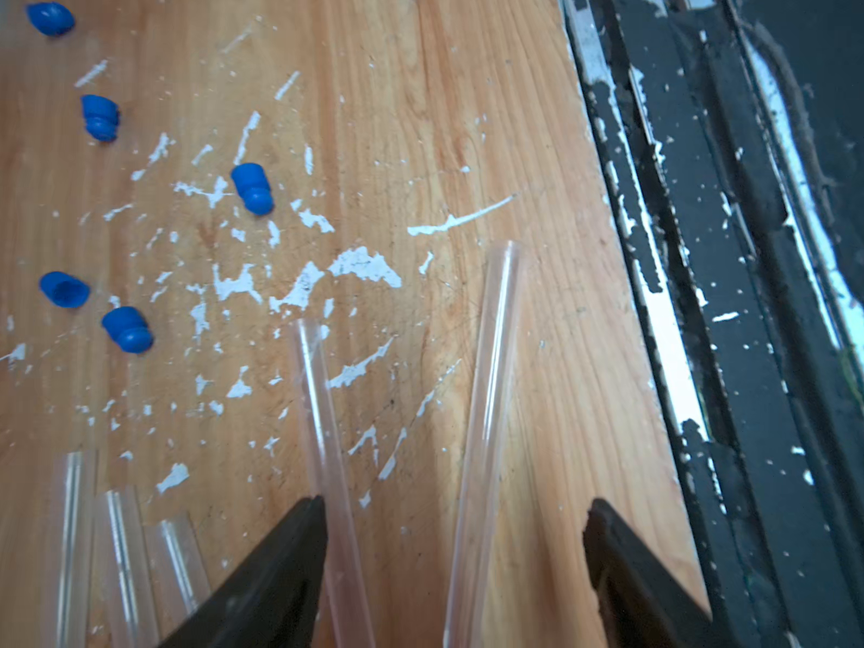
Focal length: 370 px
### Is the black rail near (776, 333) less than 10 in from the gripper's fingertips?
yes

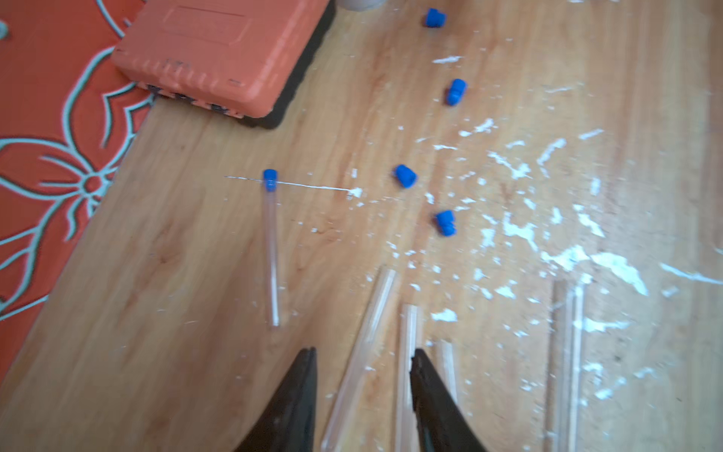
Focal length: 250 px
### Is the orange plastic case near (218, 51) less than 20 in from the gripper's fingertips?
yes

